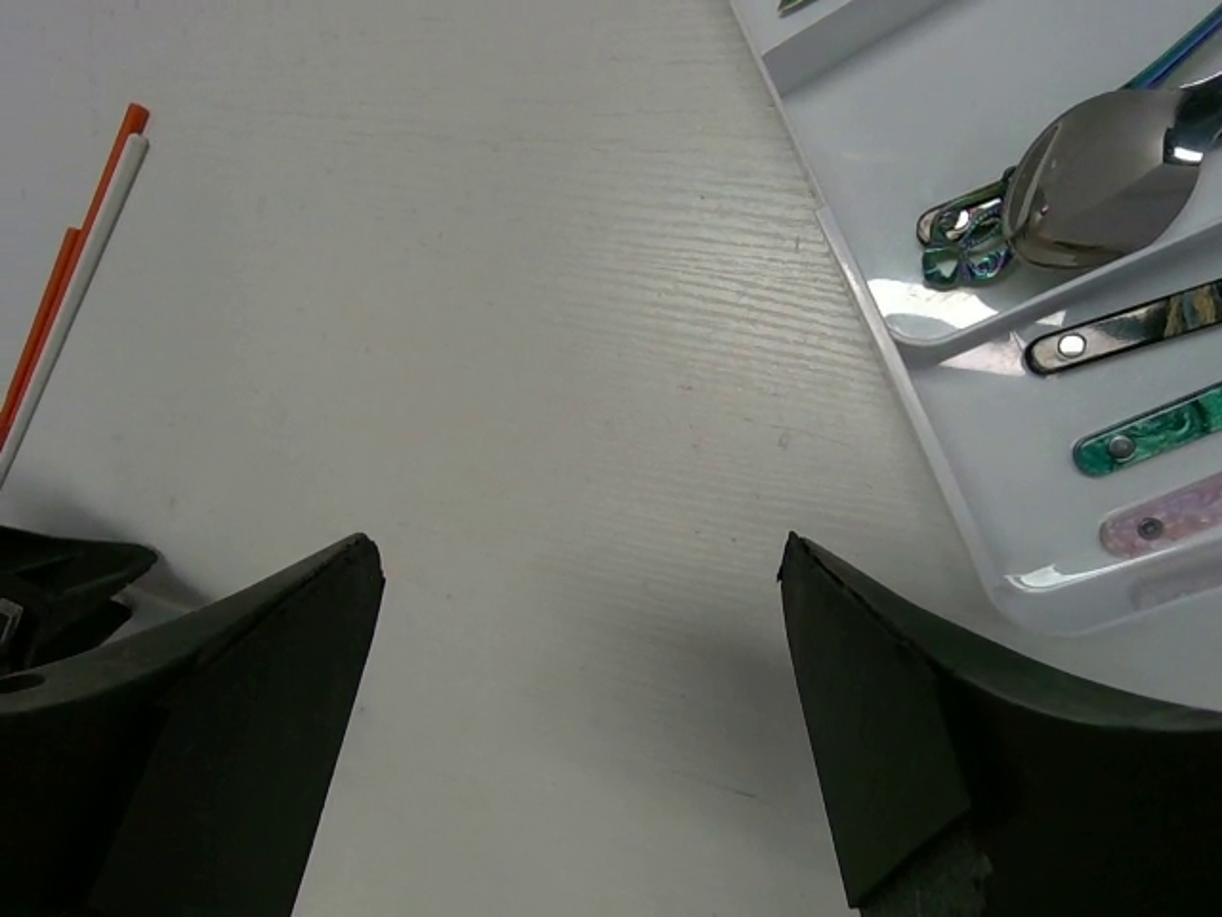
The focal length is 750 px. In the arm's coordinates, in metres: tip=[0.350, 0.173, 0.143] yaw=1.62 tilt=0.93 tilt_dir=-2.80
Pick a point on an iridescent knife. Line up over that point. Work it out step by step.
Iridescent knife: at (1180, 314)
Where the gripper would land: (726, 513)
Error right in the image ≈ 0.134 m
Error up in the image ≈ 0.060 m
Image right, in the arm's axes = (cos(yaw), sin(yaw)) = (cos(1.62), sin(1.62)) = (-0.049, 0.999)
Image up, in the arm's axes = (-sin(yaw), cos(yaw)) = (-0.999, -0.049)
Move = error right × image right + error up × image up = 0.134 × (-0.049, 0.999) + 0.060 × (-0.999, -0.049) = (-0.067, 0.131) m
Goal = tip + move = (0.350, 0.173) + (-0.067, 0.131) = (0.283, 0.304) m
Length of the move = √((-0.067)² + 0.131²) = 0.147 m
Lined up to begin with (within 0.02 m)? 0.147 ≥ 0.02, so no
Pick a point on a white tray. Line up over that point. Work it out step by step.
White tray: at (909, 100)
Where the gripper would land: (726, 513)
Error right in the image ≈ 0.062 m
Error up in the image ≈ 0.134 m
Image right, in the arm's axes = (cos(yaw), sin(yaw)) = (cos(1.62), sin(1.62)) = (-0.049, 0.999)
Image up, in the arm's axes = (-sin(yaw), cos(yaw)) = (-0.999, -0.049)
Move = error right × image right + error up × image up = 0.062 × (-0.049, 0.999) + 0.134 × (-0.999, -0.049) = (-0.137, 0.055) m
Goal = tip + move = (0.350, 0.173) + (-0.137, 0.055) = (0.213, 0.228) m
Length of the move = √((-0.137)² + 0.055²) = 0.148 m
Lined up to begin with (within 0.02 m)? 0.148 ≥ 0.02, so no
